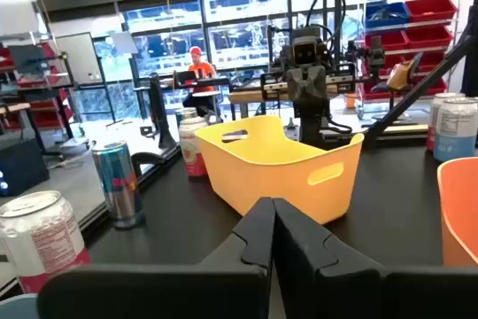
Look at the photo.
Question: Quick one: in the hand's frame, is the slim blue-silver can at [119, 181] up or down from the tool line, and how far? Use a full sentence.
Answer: The up/down move of the end effector in its own frame that lines it up with the slim blue-silver can at [119, 181] is 12.4 cm down.

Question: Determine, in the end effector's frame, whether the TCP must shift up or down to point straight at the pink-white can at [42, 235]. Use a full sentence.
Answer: In the end effector's frame, pointing straight at the pink-white can at [42, 235] requires the gripper to move down.

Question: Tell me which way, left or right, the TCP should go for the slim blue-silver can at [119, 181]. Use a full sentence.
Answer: Relative to the gripper, the slim blue-silver can at [119, 181] is on the left.

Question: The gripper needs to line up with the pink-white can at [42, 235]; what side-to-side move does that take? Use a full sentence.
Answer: Centering the tool tip on the pink-white can at [42, 235] calls for a sideways translation of 20.9 cm left.

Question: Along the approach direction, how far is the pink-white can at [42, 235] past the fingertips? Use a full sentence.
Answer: Ignoring sideways offset, the pink-white can at [42, 235] is ahead of the fingertips along the approach axis by 13.7 cm.

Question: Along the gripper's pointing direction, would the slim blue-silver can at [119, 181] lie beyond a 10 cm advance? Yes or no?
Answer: Yes

